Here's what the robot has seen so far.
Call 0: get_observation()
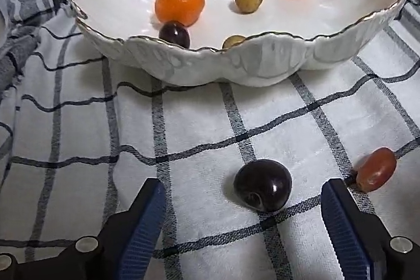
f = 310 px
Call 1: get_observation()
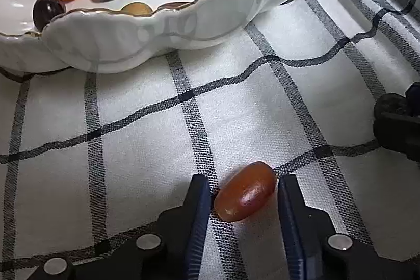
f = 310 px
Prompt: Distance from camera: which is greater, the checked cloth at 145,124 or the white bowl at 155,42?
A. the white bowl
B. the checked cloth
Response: B

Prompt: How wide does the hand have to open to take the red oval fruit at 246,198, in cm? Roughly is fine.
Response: 2cm.

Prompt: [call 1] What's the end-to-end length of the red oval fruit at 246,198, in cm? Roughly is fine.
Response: 3cm.

